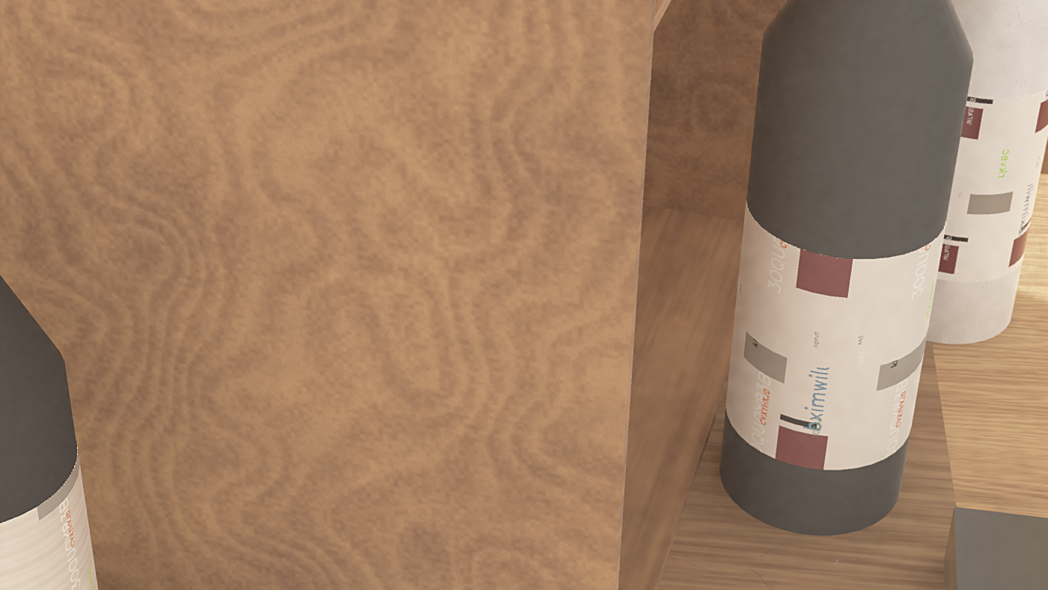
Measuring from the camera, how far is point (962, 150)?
950 millimetres

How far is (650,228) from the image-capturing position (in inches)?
43.13

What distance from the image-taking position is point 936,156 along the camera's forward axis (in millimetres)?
780

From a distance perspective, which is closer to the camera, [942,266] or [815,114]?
[815,114]

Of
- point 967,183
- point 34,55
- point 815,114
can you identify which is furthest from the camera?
point 967,183

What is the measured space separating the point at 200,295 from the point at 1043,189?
0.630 metres

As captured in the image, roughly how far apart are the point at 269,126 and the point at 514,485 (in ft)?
0.548

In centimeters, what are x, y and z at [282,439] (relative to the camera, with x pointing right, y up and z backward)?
(-9.5, -5.7, -73.6)

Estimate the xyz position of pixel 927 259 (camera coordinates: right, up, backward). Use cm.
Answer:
(17.5, 1.5, -81.3)

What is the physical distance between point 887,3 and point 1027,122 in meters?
0.224

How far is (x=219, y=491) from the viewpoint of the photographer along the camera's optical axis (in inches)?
29.99

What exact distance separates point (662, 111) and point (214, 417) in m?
0.424

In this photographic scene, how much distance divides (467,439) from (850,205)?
0.645 ft

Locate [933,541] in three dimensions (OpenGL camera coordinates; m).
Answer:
(0.192, -0.116, -0.882)

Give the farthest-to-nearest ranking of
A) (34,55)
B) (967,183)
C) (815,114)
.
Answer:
(967,183) > (815,114) > (34,55)

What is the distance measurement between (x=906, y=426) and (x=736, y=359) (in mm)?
86

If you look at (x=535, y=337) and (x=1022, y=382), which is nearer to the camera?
(x=535, y=337)

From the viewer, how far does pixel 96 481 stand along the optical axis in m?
0.779

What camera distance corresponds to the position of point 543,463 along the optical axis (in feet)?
2.311

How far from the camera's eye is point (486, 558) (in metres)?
0.739

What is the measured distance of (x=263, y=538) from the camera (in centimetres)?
76.9

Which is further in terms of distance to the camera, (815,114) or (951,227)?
(951,227)

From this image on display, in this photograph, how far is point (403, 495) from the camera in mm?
734
